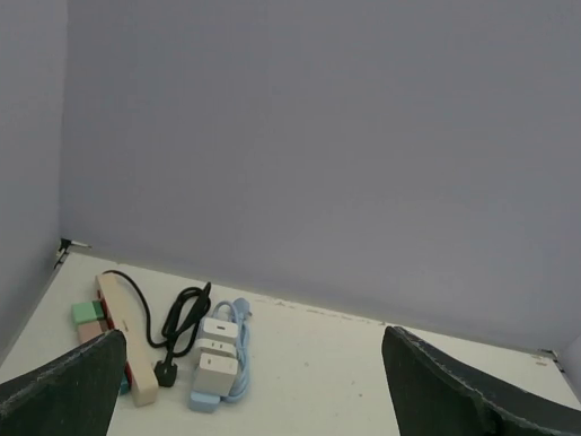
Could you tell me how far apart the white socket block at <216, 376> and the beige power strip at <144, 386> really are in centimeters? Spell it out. ten centimetres
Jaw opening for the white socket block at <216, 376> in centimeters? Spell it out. five centimetres
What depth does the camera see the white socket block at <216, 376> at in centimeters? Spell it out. sixty-three centimetres
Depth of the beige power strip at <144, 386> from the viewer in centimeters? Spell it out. sixty-one centimetres
